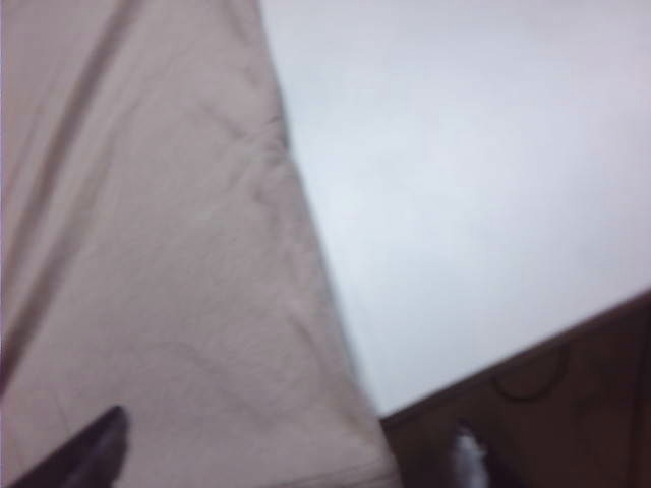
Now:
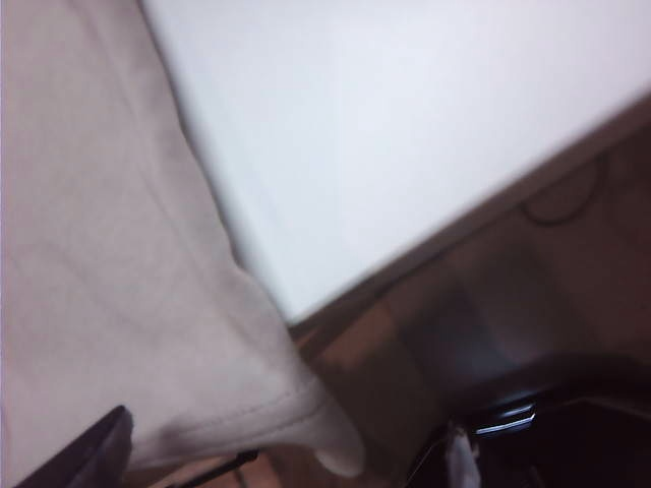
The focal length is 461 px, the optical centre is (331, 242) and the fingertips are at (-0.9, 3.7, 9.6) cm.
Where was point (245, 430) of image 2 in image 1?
[348, 481]
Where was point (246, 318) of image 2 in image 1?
[356, 409]
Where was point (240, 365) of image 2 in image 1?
[342, 441]
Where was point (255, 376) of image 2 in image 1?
[354, 448]
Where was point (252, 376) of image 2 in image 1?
[352, 448]
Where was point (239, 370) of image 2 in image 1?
[341, 445]
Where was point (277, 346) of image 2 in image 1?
[375, 429]
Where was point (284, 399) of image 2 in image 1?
[376, 463]
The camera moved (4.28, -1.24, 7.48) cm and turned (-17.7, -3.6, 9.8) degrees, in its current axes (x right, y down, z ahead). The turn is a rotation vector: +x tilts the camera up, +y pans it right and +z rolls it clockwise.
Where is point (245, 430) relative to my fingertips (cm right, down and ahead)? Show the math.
Match in image 1: (348, 481)
Lens distortion: small
Without the rotation = (348, 481) rotated by (17.7, 3.6, -9.8) degrees = (399, 314)
Parallax in x = 399 - 245 = 154 px
Pixels from centre = 399 - 331 = 68 px
Depth = (focal length × move right - pixels from centre × move ahead) / parallax = (461 × 4.28 - 68 × 7.48) / 154 = (1973.08 - 508.64) / 154 = 1464.44 / 154 = 9.5 cm
Right of the camera = (x - centre x) × depth / focal length = (245 - 331) × 9.5 / 461 = -1.8 cm
Down from the camera = (y - centre y) × depth / focal length = (430 - 242) × 9.5 / 461 = 3.9 cm
Offset = (right, down, depth) - fingertips = (-1.8, 3.9, 9.5) - (-0.9, 3.7, 9.6) = (-0.9, 0.2, -0.1) cm
If I closed now, would that point be between the fingertips? yes
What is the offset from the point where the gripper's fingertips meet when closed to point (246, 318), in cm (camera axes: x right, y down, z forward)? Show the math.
Match in image 1: (356, 409)
Lens distortion: small
Without the rotation = (356, 409) rotated by (17.7, 3.6, -9.8) degrees = (398, 252)
Parallax in x = 398 - 246 = 152 px
Pixels from centre = 398 - 331 = 67 px
Depth = (focal length × move right - pixels from centre × move ahead) / parallax = (461 × 4.28 - 67 × 7.48) / 152 = (1973.08 - 501.16) / 152 = 1471.92 / 152 = 9.7 cm
Right of the camera = (x - centre x) × depth / focal length = (246 - 331) × 9.7 / 461 = -1.8 cm
Down from the camera = (y - centre y) × depth / focal length = (318 - 242) × 9.7 / 461 = 1.6 cm
Offset = (right, down, depth) - fingertips = (-1.8, 1.6, 9.7) - (-0.9, 3.7, 9.6) = (-0.9, -2.1, 0.1) cm
If I closed now, would that point be between the fingertips? maybe
